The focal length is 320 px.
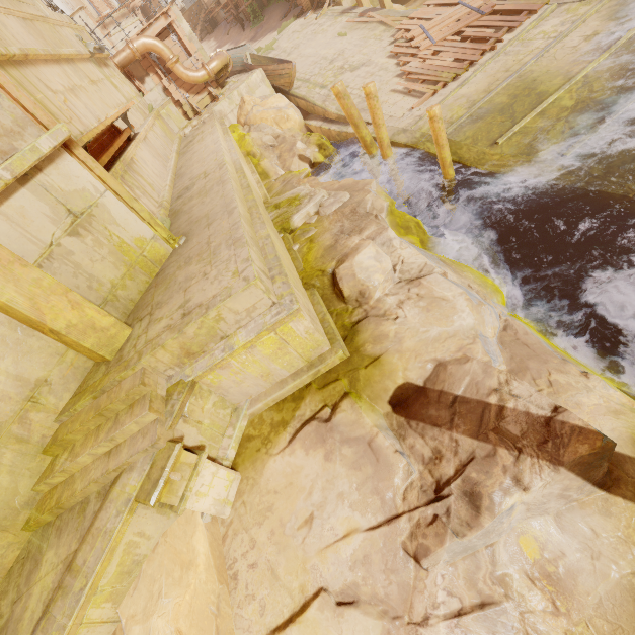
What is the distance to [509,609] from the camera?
2525 millimetres

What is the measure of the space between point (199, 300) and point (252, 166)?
8.49 meters

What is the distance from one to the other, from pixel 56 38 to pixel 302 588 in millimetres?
12846

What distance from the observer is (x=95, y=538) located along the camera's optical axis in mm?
2981

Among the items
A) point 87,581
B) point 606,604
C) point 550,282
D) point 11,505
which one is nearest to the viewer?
point 606,604

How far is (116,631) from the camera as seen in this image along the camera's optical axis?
2914 mm

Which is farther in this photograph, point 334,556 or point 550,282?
point 550,282

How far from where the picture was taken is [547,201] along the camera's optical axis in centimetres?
645

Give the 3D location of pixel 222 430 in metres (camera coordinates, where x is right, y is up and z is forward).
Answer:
(-1.21, -1.45, 4.14)

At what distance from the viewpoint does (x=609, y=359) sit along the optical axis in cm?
439

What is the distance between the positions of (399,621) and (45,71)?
418 inches

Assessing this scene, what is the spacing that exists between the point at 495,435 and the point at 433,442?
0.59m

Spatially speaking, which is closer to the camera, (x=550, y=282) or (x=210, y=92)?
(x=550, y=282)

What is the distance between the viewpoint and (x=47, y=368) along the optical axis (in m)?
3.87

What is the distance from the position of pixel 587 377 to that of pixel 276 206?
6403 mm

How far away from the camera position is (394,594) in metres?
2.78

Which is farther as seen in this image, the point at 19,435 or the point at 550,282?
the point at 550,282

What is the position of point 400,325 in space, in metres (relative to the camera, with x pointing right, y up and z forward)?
(1.08, -0.11, 4.19)

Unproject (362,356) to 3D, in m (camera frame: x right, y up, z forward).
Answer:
(0.57, -0.50, 4.09)

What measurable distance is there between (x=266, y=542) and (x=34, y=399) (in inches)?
121

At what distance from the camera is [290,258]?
5970mm

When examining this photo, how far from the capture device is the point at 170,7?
45.0 feet

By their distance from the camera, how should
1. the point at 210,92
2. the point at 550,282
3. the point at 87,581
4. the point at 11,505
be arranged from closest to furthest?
the point at 87,581, the point at 11,505, the point at 550,282, the point at 210,92
